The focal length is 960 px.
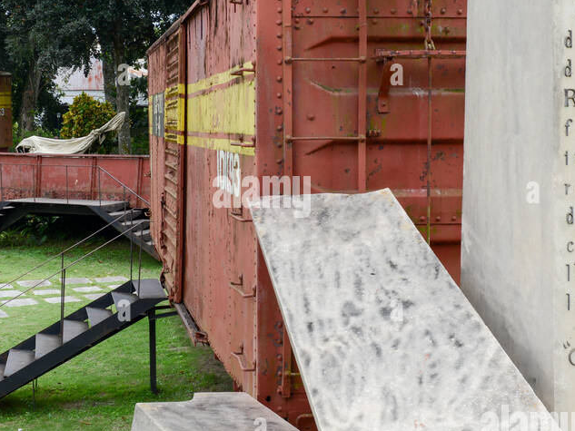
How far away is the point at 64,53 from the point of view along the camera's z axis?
23.6 meters

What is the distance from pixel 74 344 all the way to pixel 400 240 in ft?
17.2

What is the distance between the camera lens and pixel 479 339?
13.2 ft

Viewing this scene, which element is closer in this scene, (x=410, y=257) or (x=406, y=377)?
(x=406, y=377)

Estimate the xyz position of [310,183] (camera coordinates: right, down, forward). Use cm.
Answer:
(13, -19, 565)

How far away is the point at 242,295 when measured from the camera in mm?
6223

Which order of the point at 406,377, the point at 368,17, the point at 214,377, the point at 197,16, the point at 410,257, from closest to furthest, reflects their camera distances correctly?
the point at 406,377 < the point at 410,257 < the point at 368,17 < the point at 197,16 < the point at 214,377

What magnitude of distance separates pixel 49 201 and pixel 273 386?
13.4 meters

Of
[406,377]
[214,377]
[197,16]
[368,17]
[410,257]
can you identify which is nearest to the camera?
[406,377]

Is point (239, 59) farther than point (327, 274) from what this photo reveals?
Yes

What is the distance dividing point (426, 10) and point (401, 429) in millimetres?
2886

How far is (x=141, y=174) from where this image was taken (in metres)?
17.8

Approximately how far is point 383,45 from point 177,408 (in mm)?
2424

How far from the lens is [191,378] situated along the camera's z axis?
1043cm

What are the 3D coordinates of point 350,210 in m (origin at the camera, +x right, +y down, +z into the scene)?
(0.32, -0.02, 4.92)

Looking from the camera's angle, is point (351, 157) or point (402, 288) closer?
point (402, 288)

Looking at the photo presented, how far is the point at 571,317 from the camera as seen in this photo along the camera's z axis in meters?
3.89

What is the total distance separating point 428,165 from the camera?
585 cm

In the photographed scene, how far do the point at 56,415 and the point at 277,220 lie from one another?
5277mm

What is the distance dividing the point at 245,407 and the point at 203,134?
3.25 meters

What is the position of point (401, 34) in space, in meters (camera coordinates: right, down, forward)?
(0.67, -1.07, 5.70)

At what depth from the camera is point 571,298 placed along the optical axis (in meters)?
3.88

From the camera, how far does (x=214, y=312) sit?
24.8 feet
